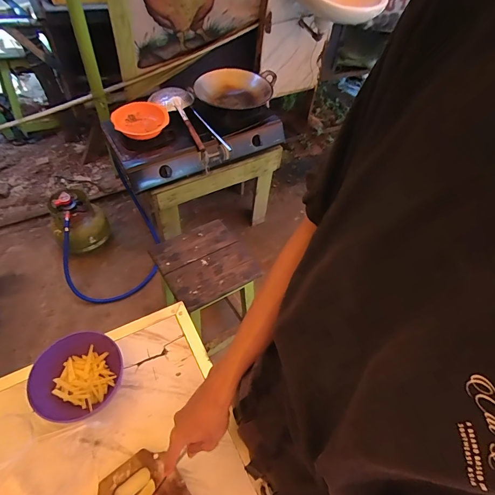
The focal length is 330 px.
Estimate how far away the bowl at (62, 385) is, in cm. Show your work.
Endpoints: (28, 377), (121, 376)
Physical span ~ 17.0 cm
Span in the image = sqrt((121 - 28)**2 + (377 - 376)**2) = 93 px
Depth = focal length * physical span / span in the image = 330 * 17.0 / 93 = 60.3 cm
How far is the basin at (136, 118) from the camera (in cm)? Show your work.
Endpoints: (110, 120), (169, 120)
Physical span ~ 23.6 cm
Span in the image = 169 - 110 = 59 px
Depth = focal length * physical span / span in the image = 330 * 23.6 / 59 = 132.0 cm
